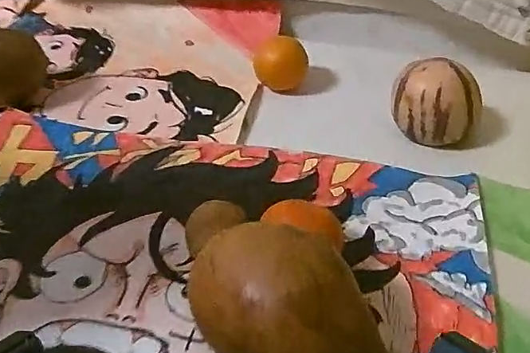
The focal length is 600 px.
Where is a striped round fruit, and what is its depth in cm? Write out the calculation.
Location: (436, 103)
Endpoints: (436, 58), (436, 147)
Span in pixels = 147 - 58 = 89 px
True span ≈ 4.7 cm
Distance = focal length * true span / span in pixels = 600 * 4.7 / 89 = 31.7 cm
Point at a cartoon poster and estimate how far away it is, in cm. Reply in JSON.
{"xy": [55, 236], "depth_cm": 26.0}
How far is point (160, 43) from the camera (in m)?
0.413
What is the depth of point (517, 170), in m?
0.300
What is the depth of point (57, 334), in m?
0.216
